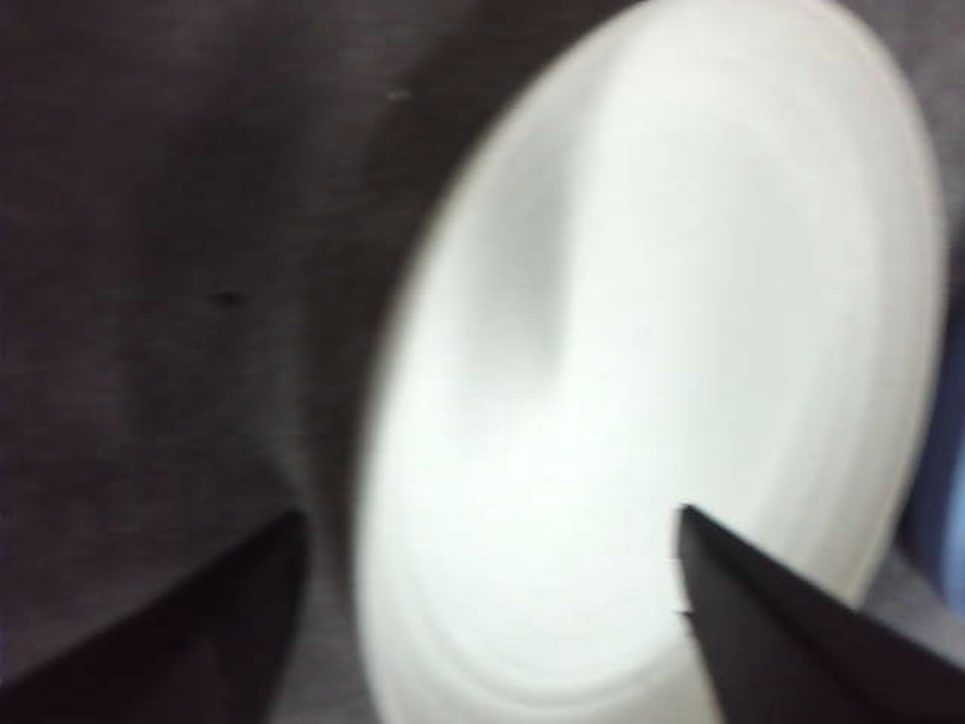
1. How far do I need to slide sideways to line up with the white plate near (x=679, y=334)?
1.9 in right
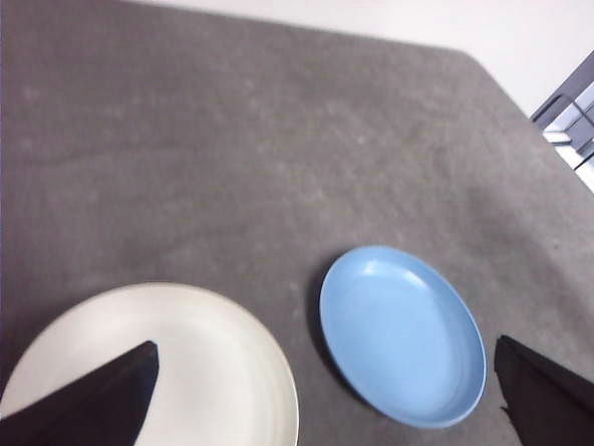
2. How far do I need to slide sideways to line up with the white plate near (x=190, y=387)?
4.4 in left
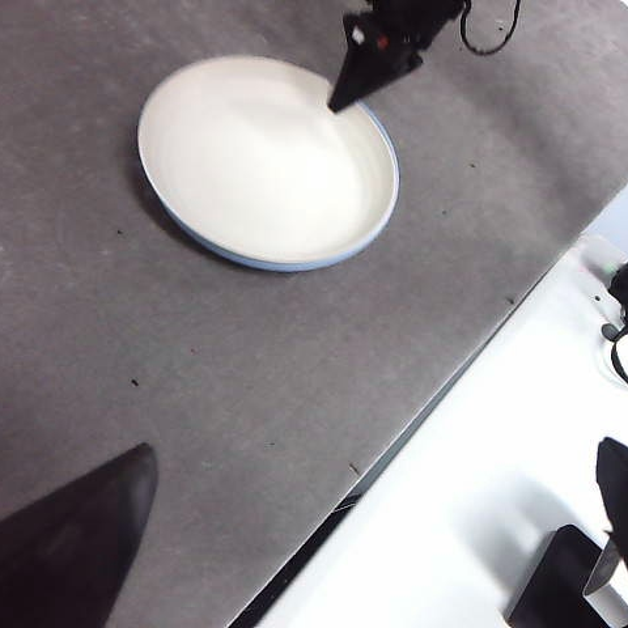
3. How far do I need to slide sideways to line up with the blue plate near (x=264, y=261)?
3.5 in left
